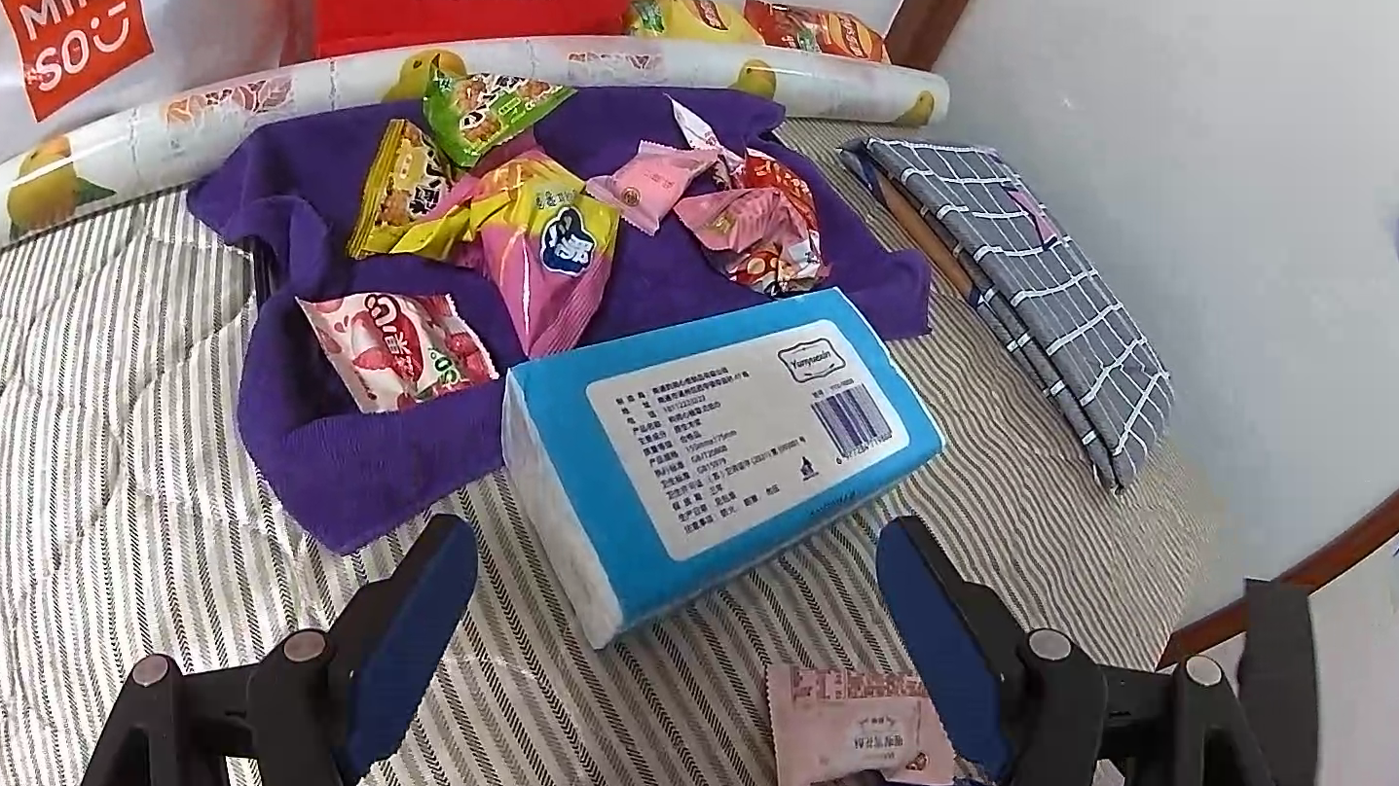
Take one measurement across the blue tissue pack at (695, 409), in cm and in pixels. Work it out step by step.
Actual size ≈ 8.8 cm
Edges: (653, 331), (773, 553)
Size in pixels = √((773 − 653)² + (553 − 331)²) = 252 px
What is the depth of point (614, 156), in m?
0.369
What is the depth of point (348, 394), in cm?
20.2
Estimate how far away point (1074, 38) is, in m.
0.518
